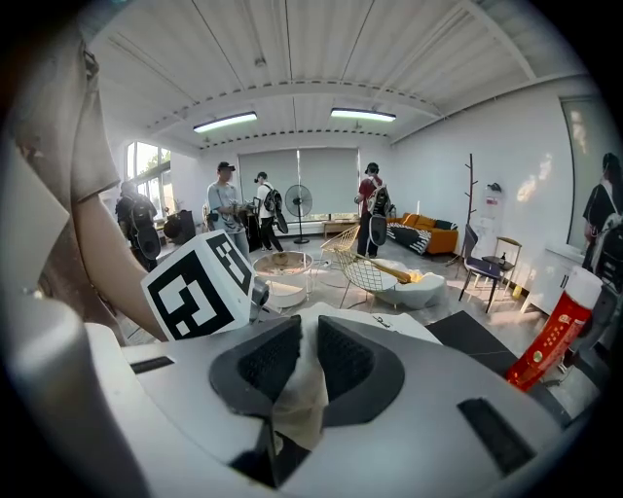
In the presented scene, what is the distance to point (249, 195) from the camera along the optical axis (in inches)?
157.27

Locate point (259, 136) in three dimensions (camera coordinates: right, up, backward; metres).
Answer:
(-1.407, 2.992, -3.343)

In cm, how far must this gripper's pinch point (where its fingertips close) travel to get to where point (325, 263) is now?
230.5

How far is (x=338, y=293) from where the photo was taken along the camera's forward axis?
162.4cm

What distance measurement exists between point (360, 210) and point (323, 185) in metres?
1.30

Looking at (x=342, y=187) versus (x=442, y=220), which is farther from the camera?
(x=342, y=187)

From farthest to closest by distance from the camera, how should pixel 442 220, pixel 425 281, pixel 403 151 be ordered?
pixel 403 151
pixel 442 220
pixel 425 281

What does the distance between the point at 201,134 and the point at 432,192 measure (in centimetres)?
540.3

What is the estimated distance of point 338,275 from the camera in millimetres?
1992

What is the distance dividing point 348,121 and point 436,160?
2146mm

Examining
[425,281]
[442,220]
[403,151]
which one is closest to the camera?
[425,281]

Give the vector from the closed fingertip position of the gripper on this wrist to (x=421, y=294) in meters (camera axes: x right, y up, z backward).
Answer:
(0.938, -0.355, -0.938)

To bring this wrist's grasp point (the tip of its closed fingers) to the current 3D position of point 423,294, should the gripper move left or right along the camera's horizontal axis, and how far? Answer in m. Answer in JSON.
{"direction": "right", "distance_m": 0.965}

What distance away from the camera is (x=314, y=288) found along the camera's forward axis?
1.75 m

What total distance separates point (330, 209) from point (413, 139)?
9.430 feet

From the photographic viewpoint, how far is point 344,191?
400.7cm

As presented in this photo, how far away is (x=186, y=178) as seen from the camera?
3397 mm

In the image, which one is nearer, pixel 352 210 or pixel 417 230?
pixel 417 230

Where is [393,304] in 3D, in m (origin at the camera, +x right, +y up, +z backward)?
(0.838, -0.596, -1.319)

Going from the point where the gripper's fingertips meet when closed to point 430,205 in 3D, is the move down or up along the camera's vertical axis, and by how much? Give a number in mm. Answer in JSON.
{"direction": "up", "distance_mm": 933}

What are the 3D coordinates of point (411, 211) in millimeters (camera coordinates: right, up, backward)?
(2535, 879, -3255)

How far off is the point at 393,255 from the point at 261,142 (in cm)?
427.9

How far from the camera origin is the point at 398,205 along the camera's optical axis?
3.71 meters

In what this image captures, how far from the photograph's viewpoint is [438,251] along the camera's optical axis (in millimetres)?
2116

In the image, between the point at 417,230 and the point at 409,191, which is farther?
the point at 409,191

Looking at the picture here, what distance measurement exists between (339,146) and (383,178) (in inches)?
60.62

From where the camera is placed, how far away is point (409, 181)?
315.4 centimetres
